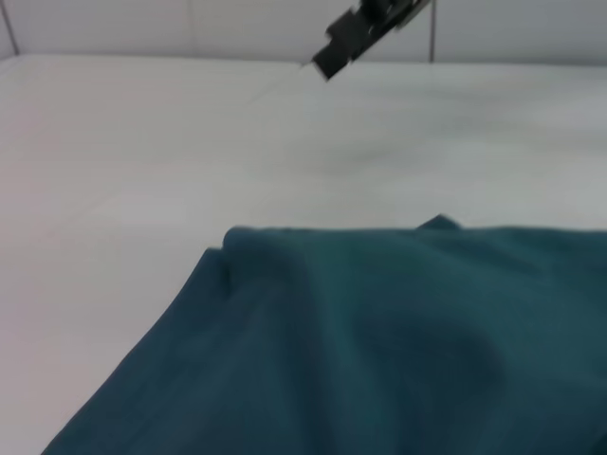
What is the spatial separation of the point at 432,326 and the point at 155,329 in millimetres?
156

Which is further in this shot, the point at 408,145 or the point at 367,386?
the point at 408,145

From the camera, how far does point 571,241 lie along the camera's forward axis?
37.1 centimetres

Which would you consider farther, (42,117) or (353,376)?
(42,117)

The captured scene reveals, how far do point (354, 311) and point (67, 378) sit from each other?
0.159 meters

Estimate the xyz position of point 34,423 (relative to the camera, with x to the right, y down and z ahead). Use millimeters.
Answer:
(-130, 95, 289)

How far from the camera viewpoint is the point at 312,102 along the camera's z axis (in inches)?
27.30

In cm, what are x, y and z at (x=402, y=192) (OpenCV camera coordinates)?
(8.6, -3.1, 46.9)

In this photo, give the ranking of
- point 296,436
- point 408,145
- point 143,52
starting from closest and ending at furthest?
point 296,436
point 408,145
point 143,52

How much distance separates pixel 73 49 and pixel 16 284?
29.52 inches

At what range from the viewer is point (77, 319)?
0.360 metres

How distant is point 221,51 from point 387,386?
75.7cm

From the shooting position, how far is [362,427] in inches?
9.99

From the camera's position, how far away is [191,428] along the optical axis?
0.256 metres

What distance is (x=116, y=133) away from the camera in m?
0.661

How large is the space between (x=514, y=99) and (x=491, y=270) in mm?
350

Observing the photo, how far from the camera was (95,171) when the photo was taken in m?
0.566

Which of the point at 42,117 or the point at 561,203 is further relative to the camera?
the point at 42,117

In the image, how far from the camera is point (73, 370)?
32.0cm

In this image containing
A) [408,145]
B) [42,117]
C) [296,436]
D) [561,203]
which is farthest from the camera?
[42,117]

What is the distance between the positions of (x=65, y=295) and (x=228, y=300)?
0.381 feet

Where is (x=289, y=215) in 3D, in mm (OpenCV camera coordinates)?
(-6, -12, 454)

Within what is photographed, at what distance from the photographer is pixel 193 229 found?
17.61 inches
